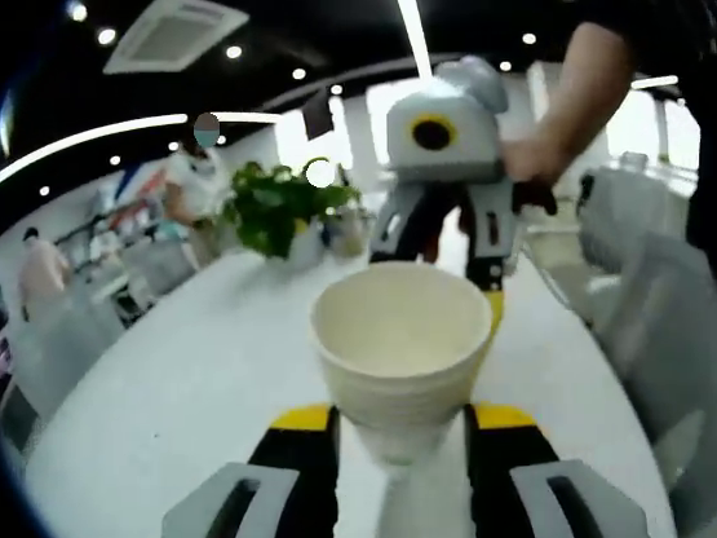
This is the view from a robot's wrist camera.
**Question:** Say the depth of the green plant at x=283, y=207.
**Answer:** Estimated at 24.4 inches.

**Question:** From where the camera stands, is the surface at x=514, y=229 or the white table at x=186, y=383 closer?
**Answer:** The surface at x=514, y=229 is in front.

**Question:** Guess how far the surface at x=523, y=93 is from the lens.
**Answer:** I'd say 142.2 inches.

**Question:** Depth of the surface at x=167, y=276 from the viewer?
**Answer:** Its depth is about 81.4 inches.

**Question:** Looking from the camera, how much further away is the surface at x=368, y=202 than the surface at x=186, y=342?
**Answer:** The surface at x=368, y=202 is farther by 39.5 inches.

**Question:** In this picture, how far from the camera is the surface at x=302, y=380?
**Answer:** That's 13.0 inches.

**Question:** Given 6 inches, is the surface at x=306, y=397 nearer the camera than that?
**Answer:** no

